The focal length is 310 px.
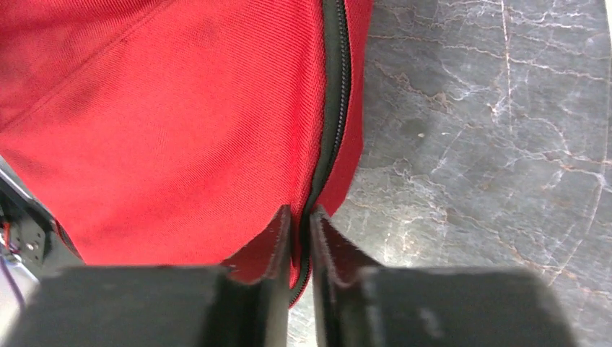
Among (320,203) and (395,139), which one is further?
(395,139)

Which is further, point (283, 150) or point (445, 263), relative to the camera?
point (445, 263)

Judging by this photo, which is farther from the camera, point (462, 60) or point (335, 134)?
point (462, 60)

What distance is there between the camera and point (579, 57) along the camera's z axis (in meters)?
0.144

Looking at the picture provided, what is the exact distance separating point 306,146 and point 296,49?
43mm

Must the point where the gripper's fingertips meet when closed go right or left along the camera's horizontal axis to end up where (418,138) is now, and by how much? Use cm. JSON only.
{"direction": "right", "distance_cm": 6.8}

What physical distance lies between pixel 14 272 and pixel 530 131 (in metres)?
0.625

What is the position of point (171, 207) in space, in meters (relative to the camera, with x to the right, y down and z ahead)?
(-0.088, 0.022, 0.205)

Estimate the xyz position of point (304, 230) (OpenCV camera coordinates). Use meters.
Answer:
(0.000, 0.019, 0.107)

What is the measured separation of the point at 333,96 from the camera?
12.7 centimetres

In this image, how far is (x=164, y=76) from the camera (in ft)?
0.604

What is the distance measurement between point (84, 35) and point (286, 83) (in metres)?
0.145

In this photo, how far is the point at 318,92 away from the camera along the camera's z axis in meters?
0.128

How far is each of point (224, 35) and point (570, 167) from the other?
18.9 cm

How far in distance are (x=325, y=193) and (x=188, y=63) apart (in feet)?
0.361

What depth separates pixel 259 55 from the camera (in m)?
0.154

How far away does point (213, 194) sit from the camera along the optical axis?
0.188m

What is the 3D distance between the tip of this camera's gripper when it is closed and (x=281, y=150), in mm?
33

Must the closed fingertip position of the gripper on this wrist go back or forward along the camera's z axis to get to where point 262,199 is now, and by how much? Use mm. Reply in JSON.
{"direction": "forward", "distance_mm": 24}

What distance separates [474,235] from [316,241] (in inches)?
4.96

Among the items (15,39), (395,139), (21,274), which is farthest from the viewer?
(21,274)

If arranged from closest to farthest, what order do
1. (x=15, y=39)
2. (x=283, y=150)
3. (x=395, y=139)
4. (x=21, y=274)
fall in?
(x=283, y=150) < (x=395, y=139) < (x=15, y=39) < (x=21, y=274)

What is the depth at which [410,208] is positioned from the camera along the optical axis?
0.193 metres

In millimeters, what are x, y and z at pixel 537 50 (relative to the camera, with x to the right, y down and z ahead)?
(113, -60, 150)

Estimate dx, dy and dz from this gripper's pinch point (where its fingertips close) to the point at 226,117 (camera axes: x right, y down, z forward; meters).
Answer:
(-0.042, -0.049, 0.025)

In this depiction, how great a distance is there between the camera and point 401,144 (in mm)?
186

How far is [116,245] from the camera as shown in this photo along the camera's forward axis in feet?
0.775
